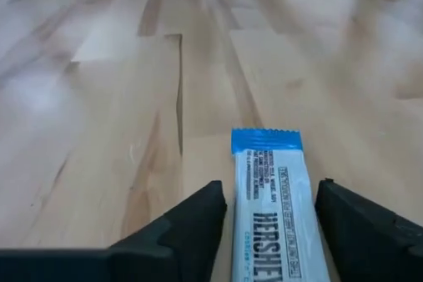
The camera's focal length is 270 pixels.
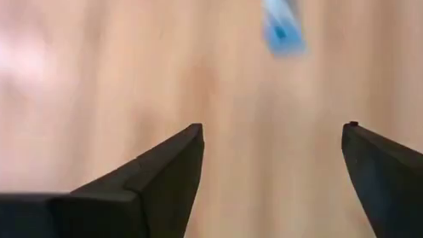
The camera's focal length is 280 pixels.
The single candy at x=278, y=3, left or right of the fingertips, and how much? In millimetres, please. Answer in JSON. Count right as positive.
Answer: {"right_mm": 16}
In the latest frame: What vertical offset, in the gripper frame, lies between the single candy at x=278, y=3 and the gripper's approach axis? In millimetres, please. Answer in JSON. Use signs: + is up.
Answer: {"up_mm": 41}
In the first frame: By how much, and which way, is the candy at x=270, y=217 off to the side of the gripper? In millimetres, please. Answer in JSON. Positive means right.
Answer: {"right_mm": -2}
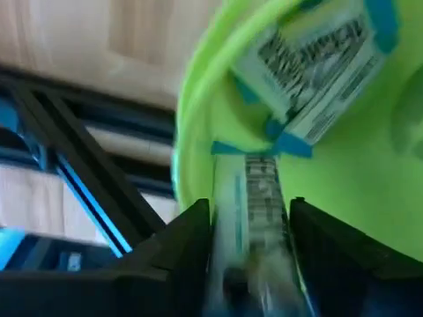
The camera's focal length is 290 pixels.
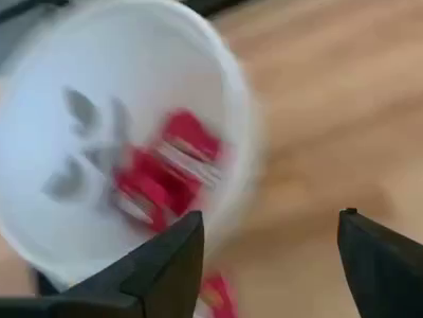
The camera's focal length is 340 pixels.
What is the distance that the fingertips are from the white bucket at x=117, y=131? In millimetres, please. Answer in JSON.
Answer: {"estimate_mm": 182}
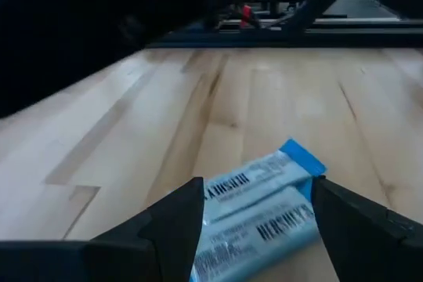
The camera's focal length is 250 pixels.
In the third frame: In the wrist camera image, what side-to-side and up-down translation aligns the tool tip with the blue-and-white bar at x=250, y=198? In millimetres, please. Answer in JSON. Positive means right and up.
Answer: {"right_mm": -1, "up_mm": 8}
